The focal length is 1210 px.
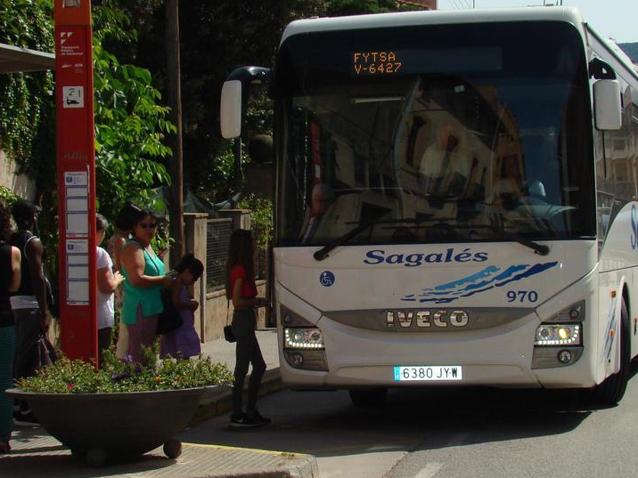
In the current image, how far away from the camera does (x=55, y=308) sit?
36.3 feet

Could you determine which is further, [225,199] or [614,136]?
[225,199]

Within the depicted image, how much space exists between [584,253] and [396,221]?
148 cm

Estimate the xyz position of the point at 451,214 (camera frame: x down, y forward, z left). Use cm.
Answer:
(-19, 939, -103)

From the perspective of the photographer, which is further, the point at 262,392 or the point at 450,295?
the point at 262,392

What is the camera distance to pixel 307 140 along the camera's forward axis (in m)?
9.73

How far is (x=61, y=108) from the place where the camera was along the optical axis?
9.00 m

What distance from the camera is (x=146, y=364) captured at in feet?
27.6

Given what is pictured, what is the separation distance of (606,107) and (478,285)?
1.69 meters

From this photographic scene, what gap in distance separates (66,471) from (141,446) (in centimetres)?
50

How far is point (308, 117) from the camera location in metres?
9.76

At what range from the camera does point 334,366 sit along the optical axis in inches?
378

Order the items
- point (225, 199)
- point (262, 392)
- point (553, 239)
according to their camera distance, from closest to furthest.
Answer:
point (553, 239) → point (262, 392) → point (225, 199)

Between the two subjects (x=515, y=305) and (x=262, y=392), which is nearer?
(x=515, y=305)

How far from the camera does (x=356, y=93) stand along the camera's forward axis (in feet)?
31.7

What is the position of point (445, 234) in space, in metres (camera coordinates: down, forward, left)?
(-0.03, 9.36, -0.98)

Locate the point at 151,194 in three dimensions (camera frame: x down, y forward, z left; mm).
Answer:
(-530, 14529, 1999)

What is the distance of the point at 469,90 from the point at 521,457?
2.89 meters

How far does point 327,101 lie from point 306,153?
455 millimetres

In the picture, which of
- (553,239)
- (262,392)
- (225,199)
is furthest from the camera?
(225,199)

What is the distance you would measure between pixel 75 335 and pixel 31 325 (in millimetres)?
988

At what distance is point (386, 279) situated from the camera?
372 inches

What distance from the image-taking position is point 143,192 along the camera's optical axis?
14.2 meters
